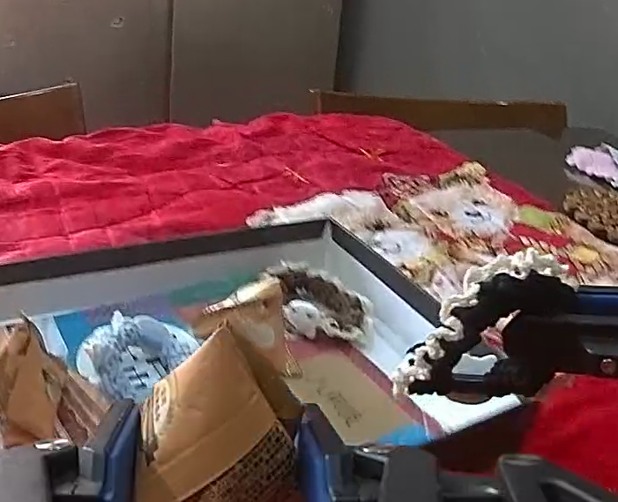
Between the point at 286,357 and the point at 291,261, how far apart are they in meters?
0.092

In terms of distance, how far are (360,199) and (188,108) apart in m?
1.083

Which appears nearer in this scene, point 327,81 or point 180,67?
point 180,67

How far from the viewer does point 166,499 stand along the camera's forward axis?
124mm

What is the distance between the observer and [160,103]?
1541mm

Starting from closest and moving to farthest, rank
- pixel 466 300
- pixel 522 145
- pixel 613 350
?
pixel 613 350 < pixel 466 300 < pixel 522 145

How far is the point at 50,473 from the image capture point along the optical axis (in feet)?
0.330

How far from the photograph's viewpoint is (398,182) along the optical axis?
2.143ft

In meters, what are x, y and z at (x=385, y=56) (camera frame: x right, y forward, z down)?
(0.206, 1.639, -0.497)

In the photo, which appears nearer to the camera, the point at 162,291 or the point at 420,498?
the point at 420,498

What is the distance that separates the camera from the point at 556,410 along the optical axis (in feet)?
1.194

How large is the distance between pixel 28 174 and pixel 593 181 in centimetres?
69.0

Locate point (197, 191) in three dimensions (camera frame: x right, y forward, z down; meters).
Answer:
(-0.099, 0.583, -0.053)

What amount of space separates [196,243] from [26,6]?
115.3 centimetres

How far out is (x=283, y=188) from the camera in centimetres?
60.7

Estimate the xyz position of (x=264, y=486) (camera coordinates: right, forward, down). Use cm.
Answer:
(-0.8, 13.0, 4.9)

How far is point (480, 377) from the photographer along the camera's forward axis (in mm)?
214

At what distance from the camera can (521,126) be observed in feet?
3.541

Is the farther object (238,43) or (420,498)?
(238,43)

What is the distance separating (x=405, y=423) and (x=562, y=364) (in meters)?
0.153

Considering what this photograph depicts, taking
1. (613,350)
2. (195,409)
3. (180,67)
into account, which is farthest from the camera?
(180,67)

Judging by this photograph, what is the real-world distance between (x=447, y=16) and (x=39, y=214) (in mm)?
1198

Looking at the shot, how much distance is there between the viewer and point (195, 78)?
1.556 metres
